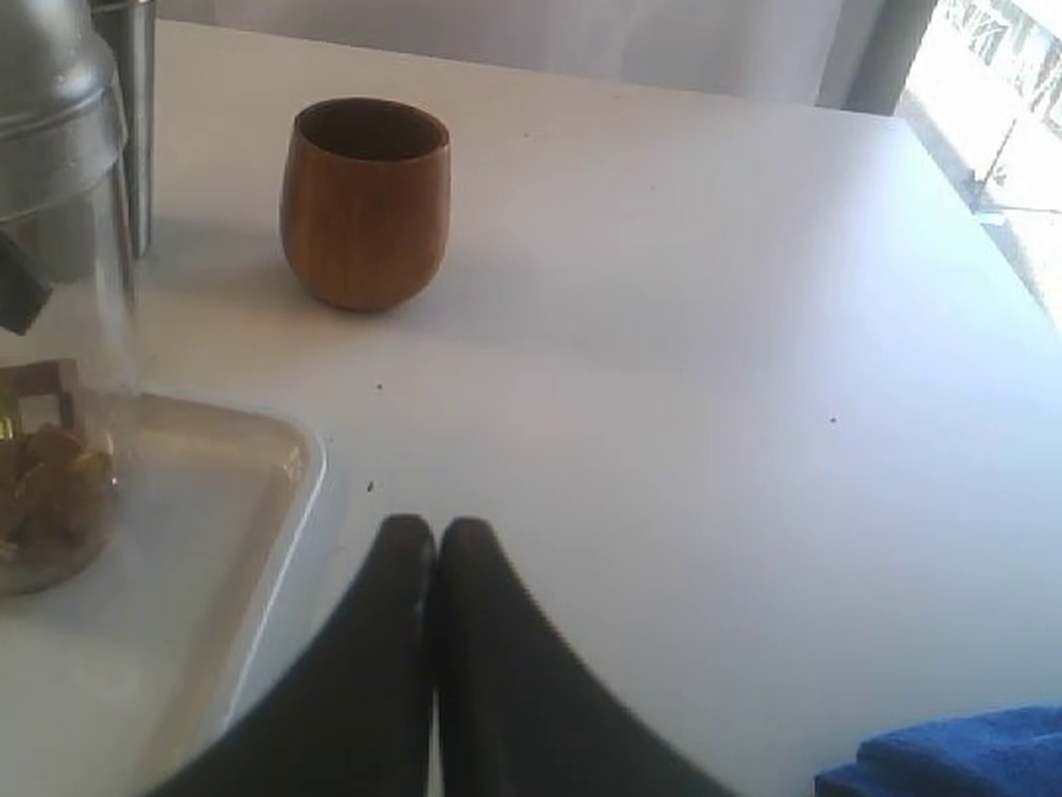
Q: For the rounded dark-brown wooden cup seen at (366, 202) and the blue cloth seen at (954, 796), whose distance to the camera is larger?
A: The rounded dark-brown wooden cup
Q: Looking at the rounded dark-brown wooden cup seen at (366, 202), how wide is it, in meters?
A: Approx. 0.072 m
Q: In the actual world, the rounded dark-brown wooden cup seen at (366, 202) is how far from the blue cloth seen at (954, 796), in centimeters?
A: Approx. 27.6 cm
